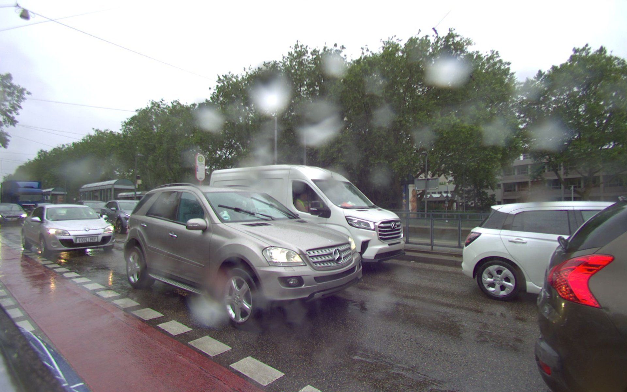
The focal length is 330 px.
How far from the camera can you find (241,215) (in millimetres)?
5752

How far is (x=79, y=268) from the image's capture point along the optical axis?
7512 millimetres

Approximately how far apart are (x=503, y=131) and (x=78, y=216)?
109ft

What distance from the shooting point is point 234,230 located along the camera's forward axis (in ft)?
13.0

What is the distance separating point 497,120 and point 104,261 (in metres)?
32.5

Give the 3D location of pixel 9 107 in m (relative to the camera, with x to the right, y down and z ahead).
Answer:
(-30.09, -8.53, 32.81)

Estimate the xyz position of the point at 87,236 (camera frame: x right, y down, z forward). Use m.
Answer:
(-6.31, 1.14, 9.28)

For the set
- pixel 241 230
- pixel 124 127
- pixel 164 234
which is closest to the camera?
pixel 241 230

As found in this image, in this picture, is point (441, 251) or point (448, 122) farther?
point (448, 122)

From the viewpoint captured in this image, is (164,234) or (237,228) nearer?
(237,228)

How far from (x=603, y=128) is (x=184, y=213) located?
5086 centimetres

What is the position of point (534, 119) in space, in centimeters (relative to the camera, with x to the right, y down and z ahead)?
(3085, -1002, 4449)

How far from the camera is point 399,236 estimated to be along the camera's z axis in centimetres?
708

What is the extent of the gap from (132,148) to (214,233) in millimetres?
62923

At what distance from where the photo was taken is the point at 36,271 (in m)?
7.06

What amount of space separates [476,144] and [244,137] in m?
32.1

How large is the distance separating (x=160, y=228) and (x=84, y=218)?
5.97 m

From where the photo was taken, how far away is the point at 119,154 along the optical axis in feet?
190

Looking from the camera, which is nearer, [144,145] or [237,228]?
[237,228]

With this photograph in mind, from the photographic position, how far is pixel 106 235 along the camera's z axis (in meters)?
9.69

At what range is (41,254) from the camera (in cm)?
899

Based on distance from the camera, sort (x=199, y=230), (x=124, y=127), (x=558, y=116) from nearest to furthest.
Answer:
(x=199, y=230)
(x=558, y=116)
(x=124, y=127)

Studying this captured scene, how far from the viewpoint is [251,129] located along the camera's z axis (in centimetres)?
4580
